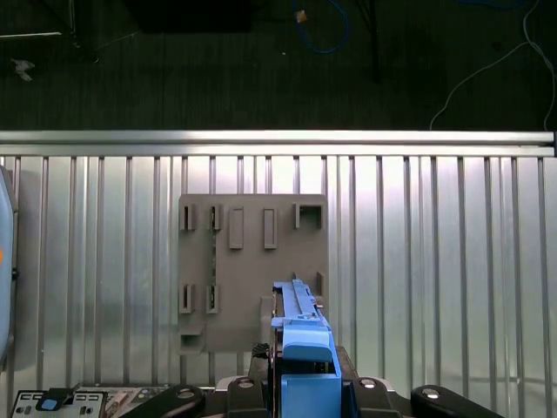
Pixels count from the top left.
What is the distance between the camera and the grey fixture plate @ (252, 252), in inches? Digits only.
18.6
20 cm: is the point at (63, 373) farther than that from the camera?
Yes.
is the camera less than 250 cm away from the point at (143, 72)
Yes.
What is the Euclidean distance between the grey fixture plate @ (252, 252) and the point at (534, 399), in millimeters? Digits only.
454
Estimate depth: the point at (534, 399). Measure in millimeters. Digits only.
488
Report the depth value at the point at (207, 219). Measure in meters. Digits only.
0.473
